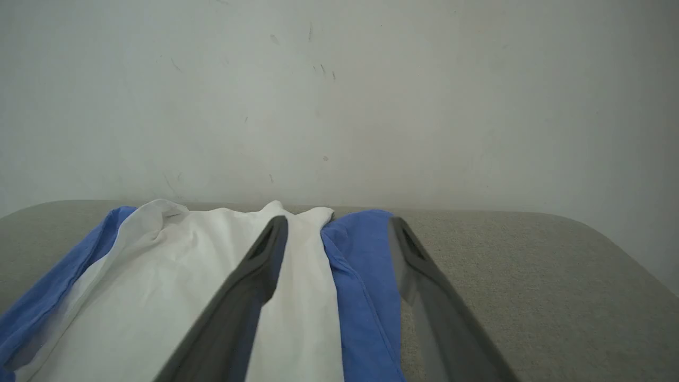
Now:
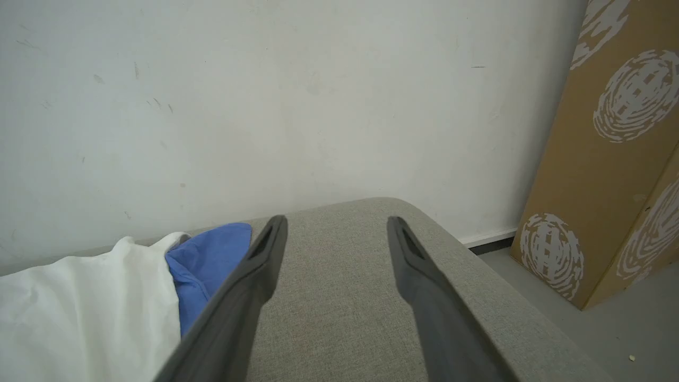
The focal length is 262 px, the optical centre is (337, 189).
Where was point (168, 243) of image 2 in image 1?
[321, 219]
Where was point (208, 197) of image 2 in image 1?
[346, 175]
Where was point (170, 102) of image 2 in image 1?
[333, 70]
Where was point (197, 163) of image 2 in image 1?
[343, 138]
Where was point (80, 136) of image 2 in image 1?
[247, 97]
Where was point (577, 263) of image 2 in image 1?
out of view
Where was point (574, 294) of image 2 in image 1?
out of view
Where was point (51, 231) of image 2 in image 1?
[209, 179]
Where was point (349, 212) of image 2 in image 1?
[520, 228]
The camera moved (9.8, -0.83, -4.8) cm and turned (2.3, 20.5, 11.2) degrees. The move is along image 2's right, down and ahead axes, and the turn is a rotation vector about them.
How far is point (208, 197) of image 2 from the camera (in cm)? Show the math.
In image 1: (346, 175)
Lens distortion: small
Without the rotation = (346, 175) rotated by (-2.3, -20.5, -11.2) degrees = (248, 193)
Parallax in x = 248 - 208 = 40 px
Pixels from centre = 248 - 337 = -89 px
Depth = (focal length * move right - pixels from centre * move ahead) / parallax = (262 * 9.8 - (-89) * (-4.8)) / 40 = (2567.6 - 427.2) / 40 = 2140.4 / 40 = 53.5 cm
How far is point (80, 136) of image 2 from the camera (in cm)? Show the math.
In image 1: (247, 97)
Lens distortion: too large to triangulate
Depth by eye: about 43.8 cm
